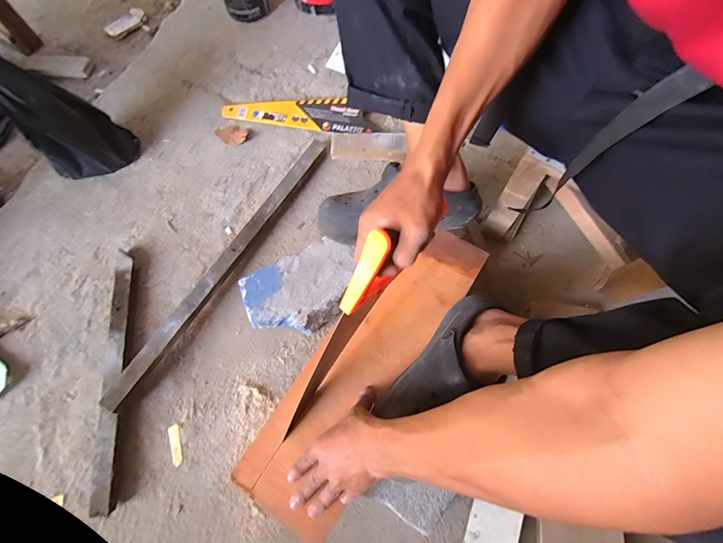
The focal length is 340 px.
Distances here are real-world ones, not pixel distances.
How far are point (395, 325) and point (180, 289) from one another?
0.401 metres

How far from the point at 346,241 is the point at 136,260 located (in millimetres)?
410

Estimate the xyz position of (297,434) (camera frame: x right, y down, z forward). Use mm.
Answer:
(-87, 221, 457)

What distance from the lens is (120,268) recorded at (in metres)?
0.612

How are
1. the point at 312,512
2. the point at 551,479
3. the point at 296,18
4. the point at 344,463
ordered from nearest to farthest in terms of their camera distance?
the point at 551,479 < the point at 344,463 < the point at 312,512 < the point at 296,18

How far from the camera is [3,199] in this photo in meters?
0.686

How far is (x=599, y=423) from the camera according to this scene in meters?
0.158

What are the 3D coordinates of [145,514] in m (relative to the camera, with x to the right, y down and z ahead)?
(-0.321, 0.361, 0.500)

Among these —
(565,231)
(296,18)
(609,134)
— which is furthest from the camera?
(296,18)

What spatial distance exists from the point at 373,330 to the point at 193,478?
0.360 meters

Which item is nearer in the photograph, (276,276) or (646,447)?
(646,447)

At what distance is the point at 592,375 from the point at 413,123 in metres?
0.425

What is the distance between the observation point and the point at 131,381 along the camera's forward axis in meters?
0.521

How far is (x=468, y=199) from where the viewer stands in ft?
1.766

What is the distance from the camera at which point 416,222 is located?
0.311m

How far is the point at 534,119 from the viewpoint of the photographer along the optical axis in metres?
0.409

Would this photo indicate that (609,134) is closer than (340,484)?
Yes

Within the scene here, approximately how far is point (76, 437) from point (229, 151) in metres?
0.583

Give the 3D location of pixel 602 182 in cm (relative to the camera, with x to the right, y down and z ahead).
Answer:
(25.9, -9.6, 36.2)

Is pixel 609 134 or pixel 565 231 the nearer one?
pixel 609 134

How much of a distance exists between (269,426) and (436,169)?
0.393m

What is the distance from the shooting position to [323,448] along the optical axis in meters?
0.390

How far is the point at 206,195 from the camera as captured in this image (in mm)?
689
